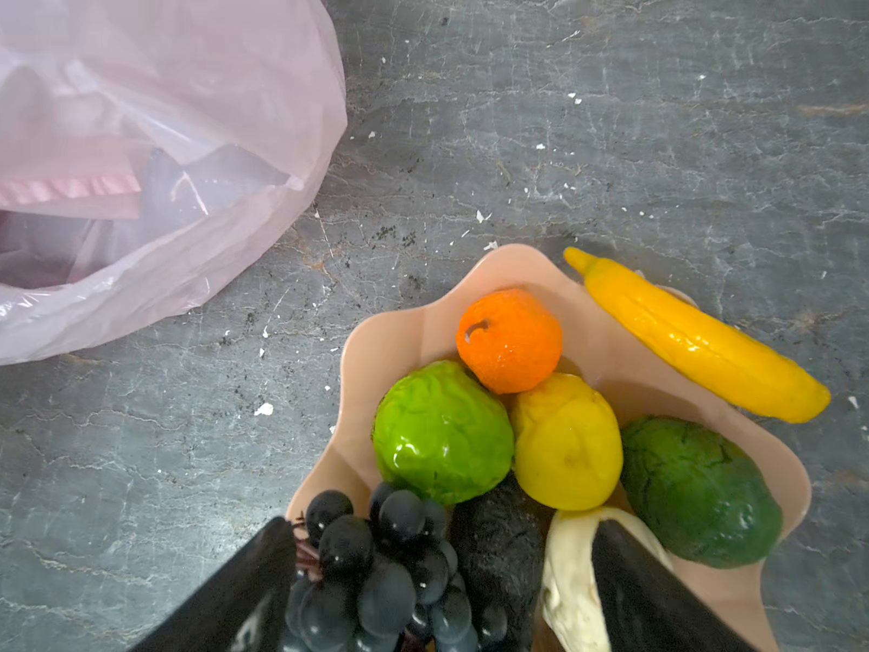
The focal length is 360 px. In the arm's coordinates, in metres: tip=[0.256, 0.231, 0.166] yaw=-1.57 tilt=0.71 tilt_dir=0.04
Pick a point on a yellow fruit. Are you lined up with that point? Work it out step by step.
Yellow fruit: pixel (564, 419)
Where the gripper would land if lowered vertically: (446, 488)
Gap right in the image ≈ 0.060 m
Gap up in the image ≈ 0.028 m
Image right, in the arm's axes = (cos(yaw), sin(yaw)) = (cos(-1.57), sin(-1.57)) = (0.001, -1.000)
Image up, in the arm's axes = (-sin(yaw), cos(yaw)) = (1.000, 0.001)
Move = gap right · image right + gap up · image up = 0.060 · (0.001, -1.000) + 0.028 · (1.000, 0.001) = (0.028, -0.060) m
New position = tip + move = (0.256, 0.231) + (0.028, -0.060) = (0.284, 0.171) m
Distance to move = √(0.028² + (-0.060)²) = 0.066 m
Lined up (within 0.02 m)? 0.066 ≥ 0.02, so no
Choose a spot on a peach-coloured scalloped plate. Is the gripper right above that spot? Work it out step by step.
Peach-coloured scalloped plate: pixel (401, 340)
Where the gripper would land if lowered vertically: (446, 488)
Gap right in the image ≈ -0.027 m
Gap up in the image ≈ 0.071 m
Image right, in the arm's axes = (cos(yaw), sin(yaw)) = (cos(-1.57), sin(-1.57)) = (0.001, -1.000)
Image up, in the arm's axes = (-sin(yaw), cos(yaw)) = (1.000, 0.001)
Move = gap right · image right + gap up · image up = -0.027 · (0.001, -1.000) + 0.071 · (1.000, 0.001) = (0.071, 0.027) m
New position = tip + move = (0.256, 0.231) + (0.071, 0.027) = (0.327, 0.258) m
Distance to move = √(0.071² + 0.027²) = 0.076 m
Lined up (within 0.02 m)? 0.076 ≥ 0.02, so no
